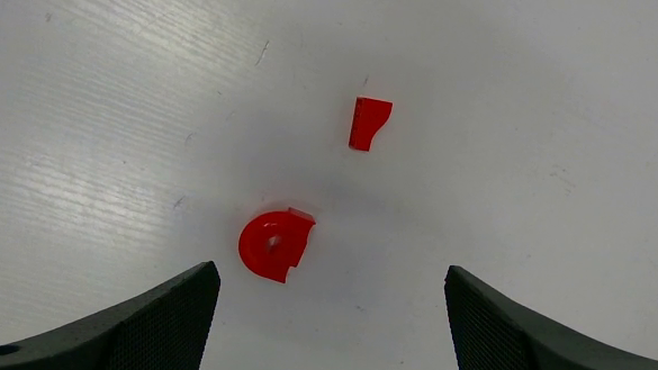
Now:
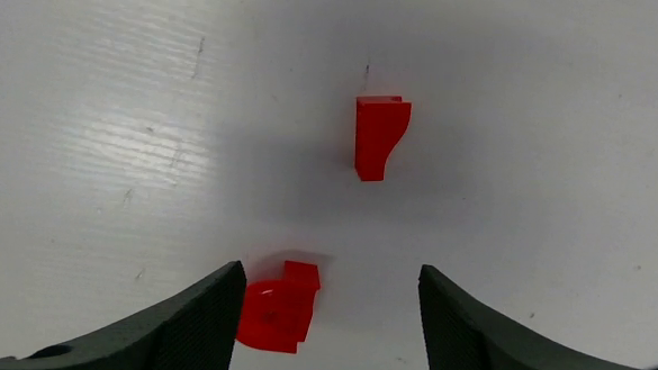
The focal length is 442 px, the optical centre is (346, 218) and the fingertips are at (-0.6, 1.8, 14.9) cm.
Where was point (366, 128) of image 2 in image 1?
[362, 114]
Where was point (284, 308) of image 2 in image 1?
[284, 238]
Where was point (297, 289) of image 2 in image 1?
[297, 222]
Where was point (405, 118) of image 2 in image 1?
[387, 113]
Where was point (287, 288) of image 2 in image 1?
[289, 221]
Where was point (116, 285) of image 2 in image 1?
[159, 206]
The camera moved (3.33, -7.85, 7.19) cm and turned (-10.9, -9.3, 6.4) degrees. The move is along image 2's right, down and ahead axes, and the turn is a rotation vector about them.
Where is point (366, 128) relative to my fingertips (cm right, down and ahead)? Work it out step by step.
In image 1: (362, 114)
Lens distortion: small
Corrected for the turn = (362, 114) rotated by (10.9, 9.3, -6.4) degrees = (421, 12)
Parallax in y = 12 − 128 = -116 px
Pixels from centre = 12 − 218 = -206 px
Depth = (focal length × move down − pixels from centre × move ahead) ÷ parallax = (442 × (-7.85) − (-206) × 7.19) ÷ (-116) = (-3469.7 − (-1481.14)) ÷ (-116) = -1988.56 ÷ (-116) = 17.1 cm
Right of the camera = (x − centre x) × depth ÷ focal length = (366 − 346) × 17.1 ÷ 442 = 0.8 cm
Down from the camera = (y − centre y) × depth ÷ focal length = (128 − 218) × 17.1 ÷ 442 = -3.5 cm
From the fingertips = (right, down, depth) − fingertips = (0.8, -3.5, 17.1) − (-0.6, 1.8, 14.9) = (1.4, -5.3, 2.2) cm
If I closed now, would that point be between the fingertips? no
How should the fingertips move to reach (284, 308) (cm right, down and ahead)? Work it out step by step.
In image 1: (284, 238)
Lens distortion: small
Corrected for the turn = (284, 238) rotated by (10.9, 9.3, -6.4) degrees = (354, 156)
Parallax in y = 156 − 308 = -152 px
Pixels from centre = 156 − 218 = -62 px
Depth = (focal length × move down − pixels from centre × move ahead) ÷ parallax = (442 × (-7.85) − (-62) × 7.19) ÷ (-152) = (-3469.7 − (-445.78)) ÷ (-152) = -3023.92 ÷ (-152) = 19.9 cm
Right of the camera = (x − centre x) × depth ÷ focal length = (284 − 346) × 19.9 ÷ 442 = -2.8 cm
Down from the camera = (y − centre y) × depth ÷ focal length = (308 − 218) × 19.9 ÷ 442 = 4.1 cm
From the fingertips = (right, down, depth) − fingertips = (-2.8, 4.1, 19.9) − (-0.6, 1.8, 14.9) = (-2.2, 2.3, 5.0) cm
If I closed now, would that point be between the fingertips? no
